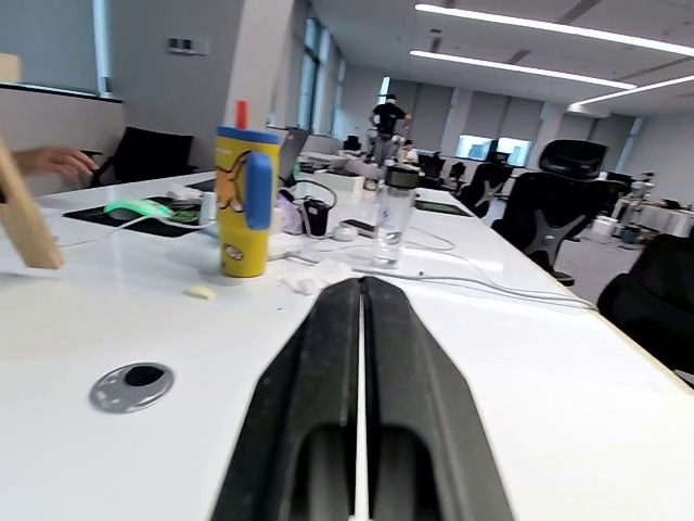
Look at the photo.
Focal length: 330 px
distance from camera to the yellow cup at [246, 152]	43.3 cm
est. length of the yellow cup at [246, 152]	20.7 cm
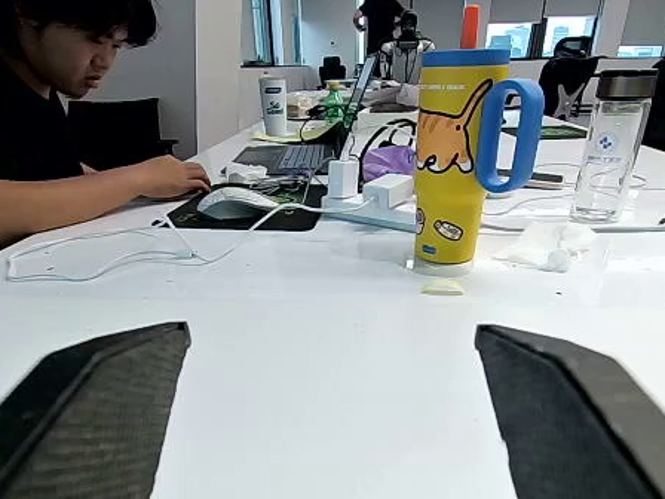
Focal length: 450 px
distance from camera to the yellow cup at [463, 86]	41.9 cm
